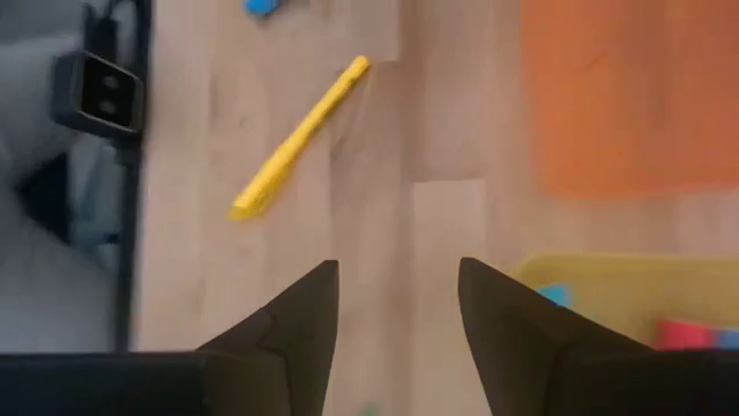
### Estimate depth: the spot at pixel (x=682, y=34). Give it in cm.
The camera is 19.5 cm from the spot at pixel (x=682, y=34).

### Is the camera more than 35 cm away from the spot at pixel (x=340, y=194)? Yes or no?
no

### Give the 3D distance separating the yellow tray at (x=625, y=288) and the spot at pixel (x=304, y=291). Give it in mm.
roughly 184 mm

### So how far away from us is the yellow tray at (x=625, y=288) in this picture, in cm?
19.0 cm or so.

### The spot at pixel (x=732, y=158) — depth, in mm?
Estimated at 184 mm.

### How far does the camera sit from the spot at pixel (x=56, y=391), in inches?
The depth is 1.4 in.

